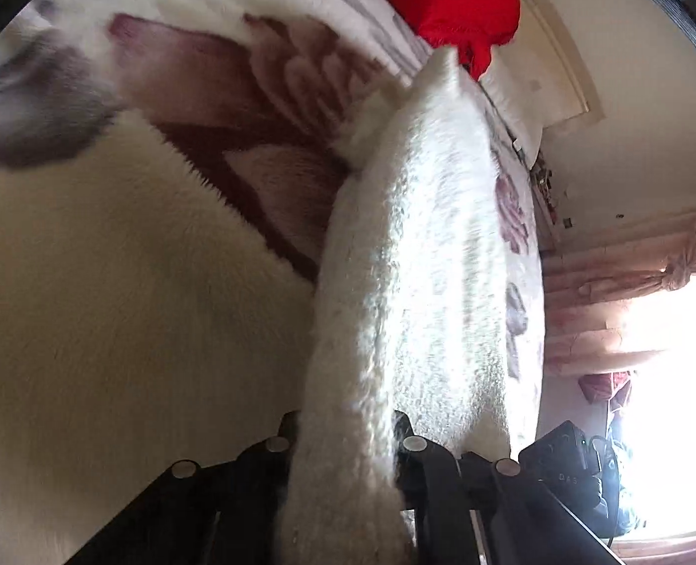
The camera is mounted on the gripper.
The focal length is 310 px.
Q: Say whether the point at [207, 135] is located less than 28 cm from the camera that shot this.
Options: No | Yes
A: Yes
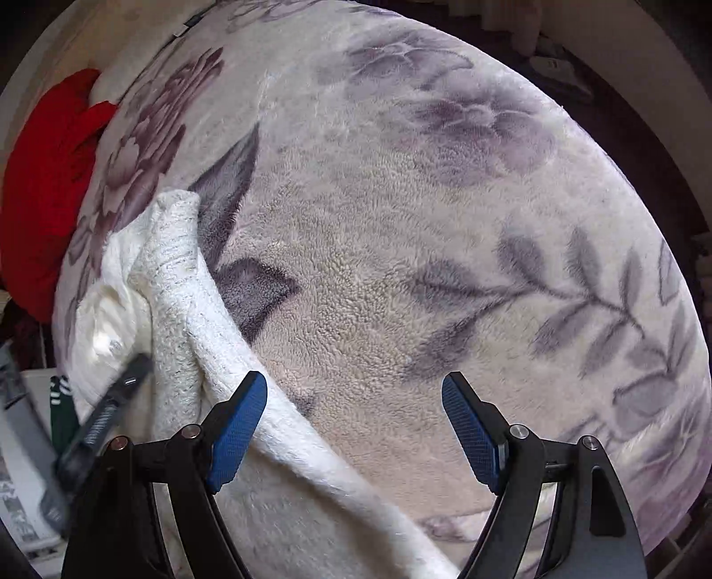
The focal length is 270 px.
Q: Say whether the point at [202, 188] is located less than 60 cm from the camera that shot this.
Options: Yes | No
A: Yes
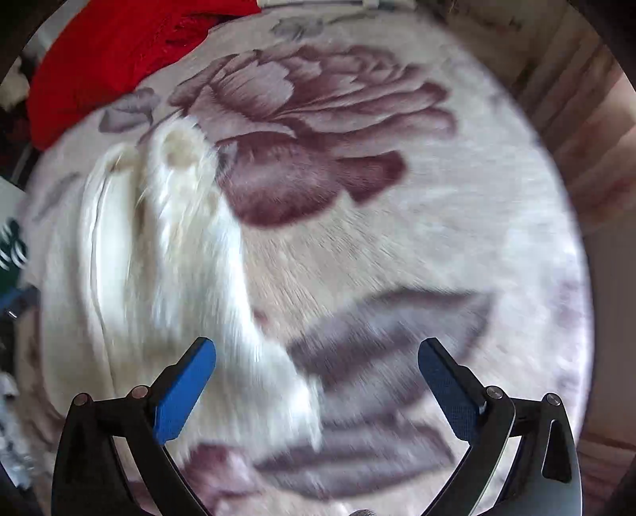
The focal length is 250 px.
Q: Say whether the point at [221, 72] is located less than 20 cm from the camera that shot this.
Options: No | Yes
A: Yes
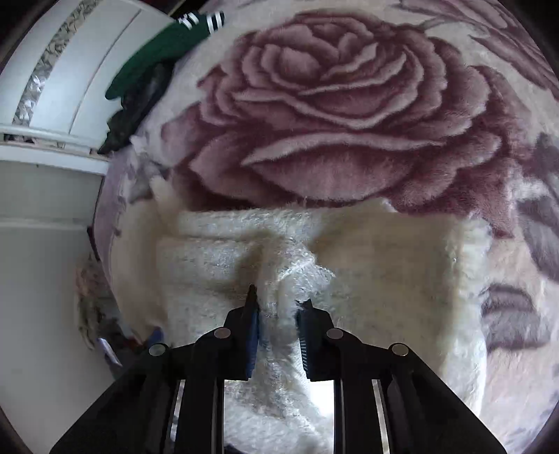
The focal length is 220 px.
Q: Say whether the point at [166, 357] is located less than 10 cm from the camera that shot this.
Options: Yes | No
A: Yes
